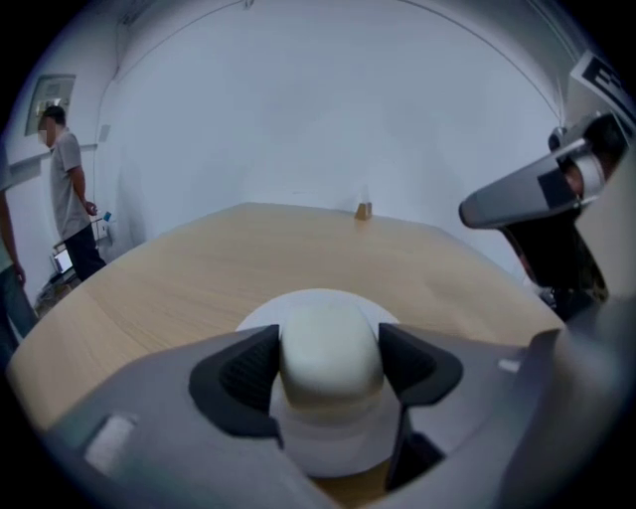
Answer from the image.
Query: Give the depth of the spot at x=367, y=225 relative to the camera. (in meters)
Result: I'd estimate 0.487 metres.
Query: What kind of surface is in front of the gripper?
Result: A light wood-look tabletop
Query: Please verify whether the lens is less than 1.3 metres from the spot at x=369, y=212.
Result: yes
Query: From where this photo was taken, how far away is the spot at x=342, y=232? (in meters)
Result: Maybe 0.396 metres.
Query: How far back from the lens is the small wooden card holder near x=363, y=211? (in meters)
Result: About 0.531 metres.
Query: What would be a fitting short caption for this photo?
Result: Robot gripper around a pale, rounded object
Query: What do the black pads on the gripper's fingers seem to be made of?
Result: They seem to be made of rubber or a similar soft plastic.
